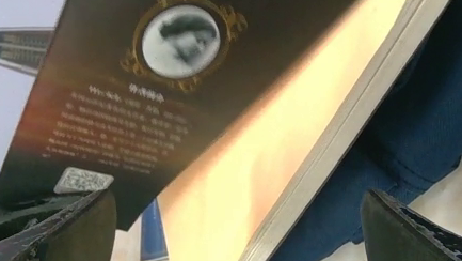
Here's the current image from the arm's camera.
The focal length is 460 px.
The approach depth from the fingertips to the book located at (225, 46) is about 0.06 meters.
